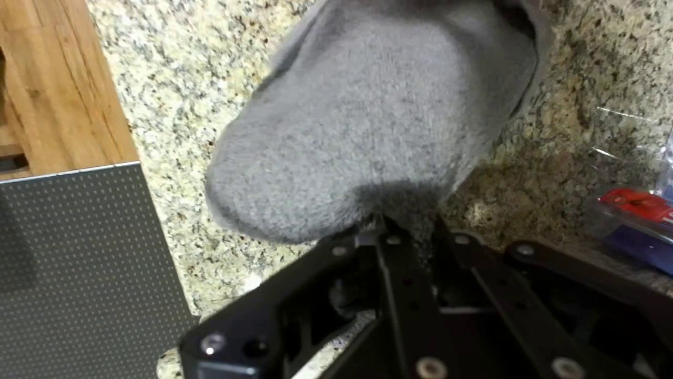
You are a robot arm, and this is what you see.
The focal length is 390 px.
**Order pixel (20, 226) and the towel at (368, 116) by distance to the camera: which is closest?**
The towel at (368, 116) is the nearer one.

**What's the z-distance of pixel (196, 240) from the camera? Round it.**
About 46 cm from the camera.

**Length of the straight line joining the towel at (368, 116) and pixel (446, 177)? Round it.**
About 4 cm, straight-line.

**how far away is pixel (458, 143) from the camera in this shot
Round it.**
Somewhere near 15 cm.

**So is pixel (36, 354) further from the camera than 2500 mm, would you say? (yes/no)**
No.

